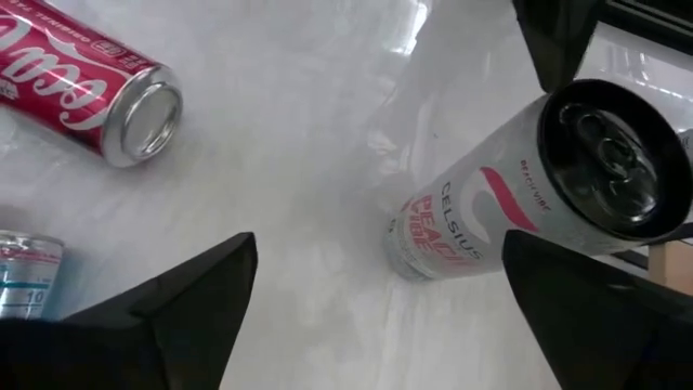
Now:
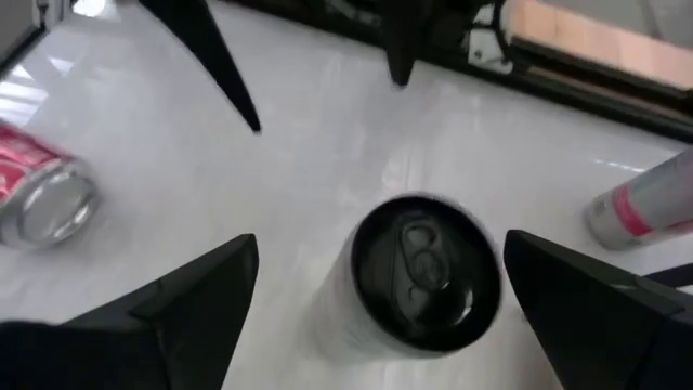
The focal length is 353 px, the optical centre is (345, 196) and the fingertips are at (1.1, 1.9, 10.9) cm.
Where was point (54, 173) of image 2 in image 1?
[150, 82]
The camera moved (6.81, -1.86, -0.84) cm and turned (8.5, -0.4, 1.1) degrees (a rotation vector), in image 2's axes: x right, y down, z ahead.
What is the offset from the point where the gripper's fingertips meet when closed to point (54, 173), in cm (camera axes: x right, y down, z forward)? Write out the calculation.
In image 1: (150, 82)
Lens distortion: small
With the camera's turn undone = (150, 82) rotated by (-8.5, 0.4, -1.1) degrees = (158, 141)
Disparity in x = 158 - 54 = 104 px
Pixels from centre = 158 - 345 = -187 px
Depth = (focal length * move right - pixels from centre * move ahead) / disparity = (353 * 6.81 - (-187) * (-0.84)) / 104 = (2403.93 - 157.08) / 104 = 2246.85 / 104 = 21.6 cm
Right of the camera ≈ -18.0 cm
Down from the camera ≈ -1.4 cm
From the fingertips = (right, down, depth) - fingertips = (-18.0, -1.4, 21.6) - (1.1, 1.9, 10.9) = (-19.1, -3.3, 10.7) cm
Between the fingers? no
